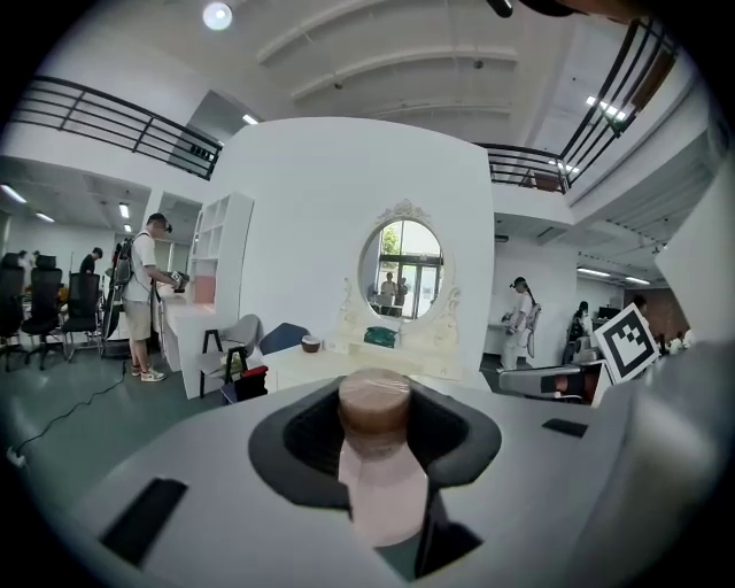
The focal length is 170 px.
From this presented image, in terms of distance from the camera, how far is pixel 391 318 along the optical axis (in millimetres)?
912

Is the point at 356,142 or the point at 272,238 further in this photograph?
the point at 272,238

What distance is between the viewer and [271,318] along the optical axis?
126.7 cm

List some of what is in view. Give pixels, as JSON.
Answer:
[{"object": "small container", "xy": [376, 471]}]

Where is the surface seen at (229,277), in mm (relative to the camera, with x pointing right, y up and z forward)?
(-1275, 148, 1343)

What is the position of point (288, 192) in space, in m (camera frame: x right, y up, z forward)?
(-0.655, 0.838, 1.246)

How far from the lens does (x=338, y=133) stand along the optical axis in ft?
3.583

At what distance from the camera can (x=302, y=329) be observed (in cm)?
113.0

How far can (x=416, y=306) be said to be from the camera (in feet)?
2.844

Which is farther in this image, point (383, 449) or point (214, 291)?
point (214, 291)

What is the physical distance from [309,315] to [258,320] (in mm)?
589

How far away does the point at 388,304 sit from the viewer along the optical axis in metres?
0.922

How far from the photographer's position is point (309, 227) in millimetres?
1127

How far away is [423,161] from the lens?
846mm

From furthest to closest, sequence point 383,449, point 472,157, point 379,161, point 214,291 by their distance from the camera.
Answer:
point 214,291, point 379,161, point 472,157, point 383,449

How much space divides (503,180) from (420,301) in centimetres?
294.6

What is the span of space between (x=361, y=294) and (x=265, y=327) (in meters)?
0.920

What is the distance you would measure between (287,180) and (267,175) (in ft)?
1.367
